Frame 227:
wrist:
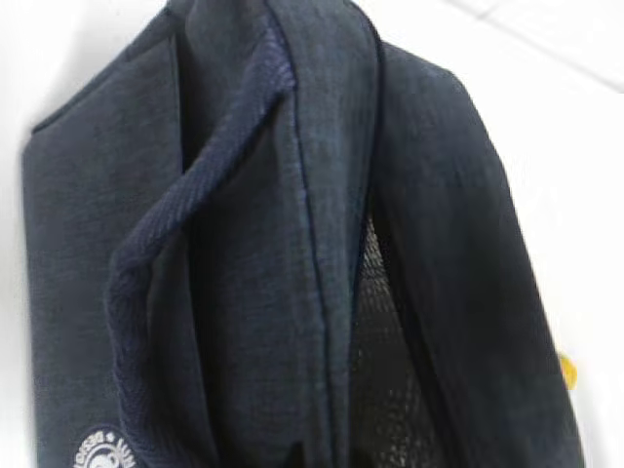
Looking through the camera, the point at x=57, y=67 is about 30.3 cm away.
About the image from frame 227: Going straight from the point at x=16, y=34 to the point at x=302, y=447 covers 29.5 cm.
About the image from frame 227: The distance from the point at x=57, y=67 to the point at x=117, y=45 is 4.4 cm.
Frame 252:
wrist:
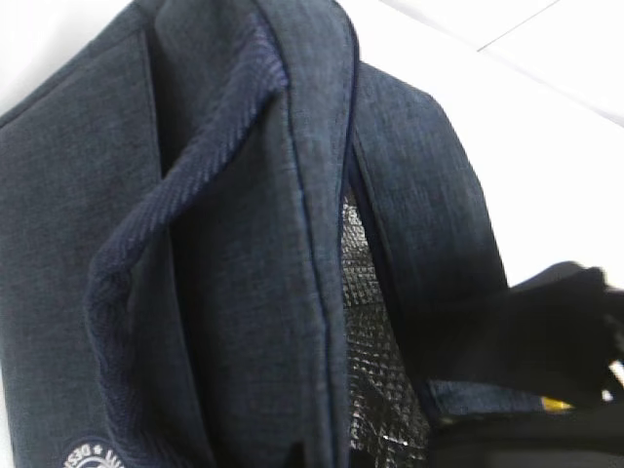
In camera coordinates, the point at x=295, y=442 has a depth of 12.2 cm.
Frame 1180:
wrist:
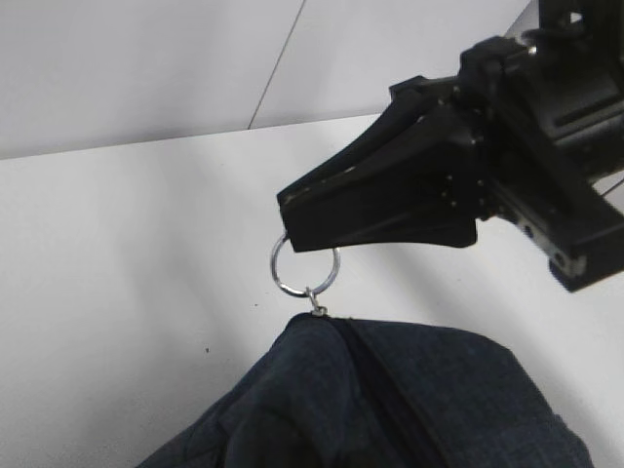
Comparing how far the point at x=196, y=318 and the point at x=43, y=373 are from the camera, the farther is the point at x=196, y=318.
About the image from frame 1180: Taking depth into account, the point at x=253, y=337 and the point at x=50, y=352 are 13.2 cm apart.
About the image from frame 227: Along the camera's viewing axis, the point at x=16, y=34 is 29.2 cm out.
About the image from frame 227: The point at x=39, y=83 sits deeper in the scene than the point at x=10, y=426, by 4.3 cm.
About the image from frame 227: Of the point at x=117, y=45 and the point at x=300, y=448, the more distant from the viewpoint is the point at x=117, y=45.
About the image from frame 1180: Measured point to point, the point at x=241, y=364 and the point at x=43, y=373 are 12.3 cm apart.
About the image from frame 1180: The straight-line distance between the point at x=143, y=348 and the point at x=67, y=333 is 4.8 cm.
